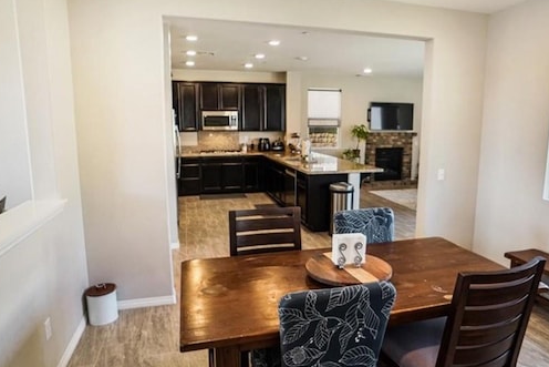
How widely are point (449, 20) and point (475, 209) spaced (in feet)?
6.55

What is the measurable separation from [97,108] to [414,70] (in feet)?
22.7

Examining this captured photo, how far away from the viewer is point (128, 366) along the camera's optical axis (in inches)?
101

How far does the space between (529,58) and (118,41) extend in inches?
139

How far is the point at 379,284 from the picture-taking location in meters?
1.38

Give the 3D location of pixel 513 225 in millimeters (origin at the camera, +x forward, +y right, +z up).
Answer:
(3569, 2356, -415)

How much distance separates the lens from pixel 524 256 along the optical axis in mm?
3081

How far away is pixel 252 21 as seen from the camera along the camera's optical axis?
10.5ft

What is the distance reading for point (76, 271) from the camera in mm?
2938

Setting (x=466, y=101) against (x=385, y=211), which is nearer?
(x=385, y=211)

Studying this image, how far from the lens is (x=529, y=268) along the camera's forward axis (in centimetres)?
148

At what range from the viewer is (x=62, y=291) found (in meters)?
2.60

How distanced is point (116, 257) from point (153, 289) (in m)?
0.42

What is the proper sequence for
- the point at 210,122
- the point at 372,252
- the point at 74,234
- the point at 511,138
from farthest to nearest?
1. the point at 210,122
2. the point at 511,138
3. the point at 74,234
4. the point at 372,252

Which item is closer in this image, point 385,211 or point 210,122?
point 385,211

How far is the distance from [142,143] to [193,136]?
18.8ft

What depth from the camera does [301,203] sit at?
5.84 meters

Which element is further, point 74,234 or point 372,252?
point 74,234

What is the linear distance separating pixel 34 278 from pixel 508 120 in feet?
13.1

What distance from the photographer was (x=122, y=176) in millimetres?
3126

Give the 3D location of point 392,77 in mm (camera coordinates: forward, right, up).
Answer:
(9211, 2956, 2659)

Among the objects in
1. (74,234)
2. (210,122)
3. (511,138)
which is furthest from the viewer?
(210,122)

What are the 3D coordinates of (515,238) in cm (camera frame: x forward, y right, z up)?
(356, 237, -55)
